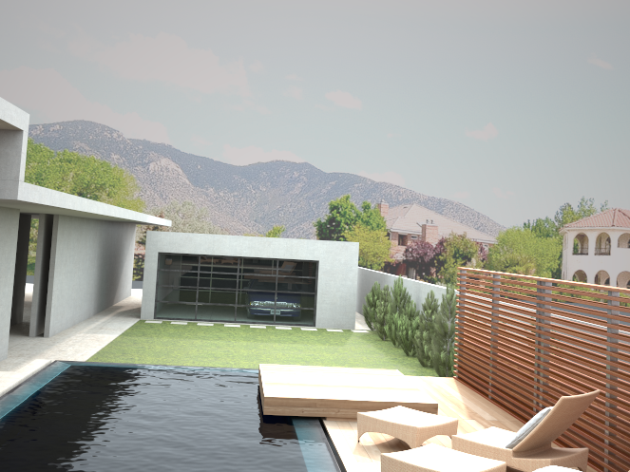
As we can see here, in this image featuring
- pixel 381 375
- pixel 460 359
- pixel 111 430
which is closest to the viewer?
pixel 111 430

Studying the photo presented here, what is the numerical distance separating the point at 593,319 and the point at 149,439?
179 inches

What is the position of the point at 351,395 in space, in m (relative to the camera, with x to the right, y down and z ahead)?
(0.42, 1.87, 10.08)

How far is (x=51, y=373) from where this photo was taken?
11833 mm

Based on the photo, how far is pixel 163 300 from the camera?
1057 inches

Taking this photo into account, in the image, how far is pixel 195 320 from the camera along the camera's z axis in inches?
1059

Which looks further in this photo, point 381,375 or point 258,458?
point 381,375

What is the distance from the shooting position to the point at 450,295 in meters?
17.4

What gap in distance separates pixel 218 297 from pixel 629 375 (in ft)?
66.1

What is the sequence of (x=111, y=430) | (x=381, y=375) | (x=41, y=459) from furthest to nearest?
(x=381, y=375), (x=111, y=430), (x=41, y=459)

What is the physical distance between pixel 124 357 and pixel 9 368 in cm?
283

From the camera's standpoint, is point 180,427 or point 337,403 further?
point 337,403

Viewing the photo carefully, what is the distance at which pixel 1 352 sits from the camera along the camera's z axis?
16384 millimetres

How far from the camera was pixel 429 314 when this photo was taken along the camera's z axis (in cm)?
1911

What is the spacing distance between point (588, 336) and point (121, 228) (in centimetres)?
2521

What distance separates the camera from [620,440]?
7.88 metres

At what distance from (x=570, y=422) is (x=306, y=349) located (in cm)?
1364

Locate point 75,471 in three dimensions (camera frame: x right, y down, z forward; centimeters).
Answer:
(-201, 196, 720)

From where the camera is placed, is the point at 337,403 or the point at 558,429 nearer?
the point at 558,429

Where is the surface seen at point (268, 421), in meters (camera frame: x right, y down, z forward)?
(-0.52, 2.06, 9.59)

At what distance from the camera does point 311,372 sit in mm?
11627

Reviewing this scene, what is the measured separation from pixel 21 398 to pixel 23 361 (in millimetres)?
6880

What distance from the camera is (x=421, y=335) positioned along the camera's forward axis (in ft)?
63.4
